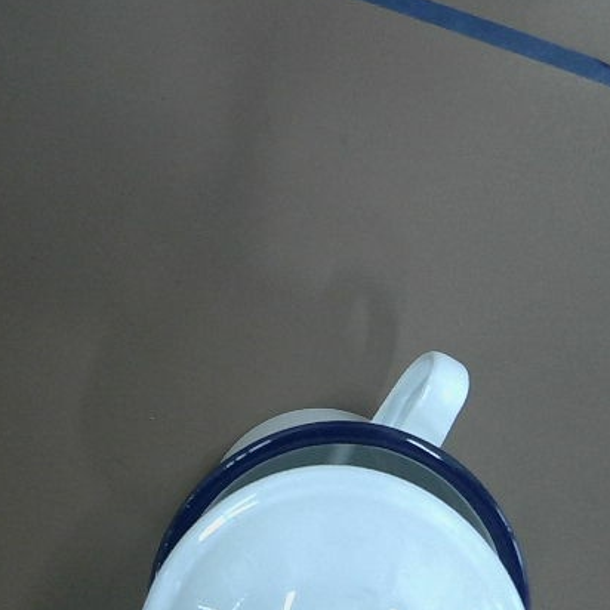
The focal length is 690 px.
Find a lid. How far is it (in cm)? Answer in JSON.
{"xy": [326, 564], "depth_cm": 17.4}
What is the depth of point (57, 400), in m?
0.292
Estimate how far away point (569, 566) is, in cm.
29.7
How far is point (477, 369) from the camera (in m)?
0.298
